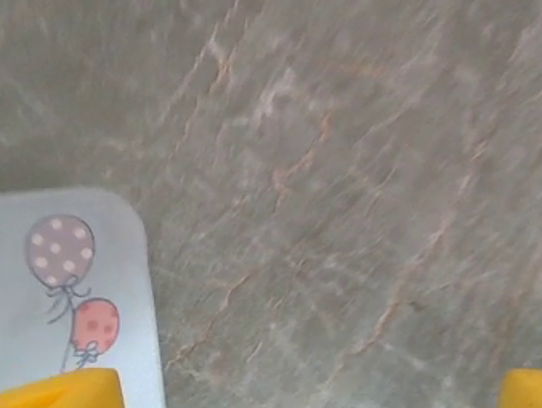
Query: What's the camera's distance to pixel (258,257)?
[1] 24.3cm [2] 6.9cm [3] 12.9cm [4] 45.7cm
Result: 1
Query: What's the distance from my viewpoint to pixel (151,299)?
[1] 125.9cm [2] 15.8cm [3] 31.6cm [4] 63.0cm
Result: 2
Query: If you measured straight from pixel (156,252) to pixel (239,362) with a ruler, what would you get?
[1] 5.1cm [2] 2.4cm
Result: 1
Query: What's the spatial distance between pixel (196,201) and pixel (138,140)?
[1] 9.3cm [2] 3.1cm [3] 5.4cm
Result: 2
Query: How long would a straight line from pixel (151,299) to pixel (85,7) be?
[1] 12.8cm [2] 6.8cm [3] 3.6cm
Result: 1
Query: Estimate the distance between the camera and pixel (196,201).
[1] 49.6cm [2] 23.8cm [3] 16.5cm [4] 34.4cm
Result: 2
Query: Given 10cm, is pixel (239,362) nearer the camera than that?
[1] Yes [2] No
Result: 2
Query: Find the depth of pixel (138,140).
[1] 4.3cm [2] 7.5cm [3] 23.5cm [4] 13.3cm
Result: 3
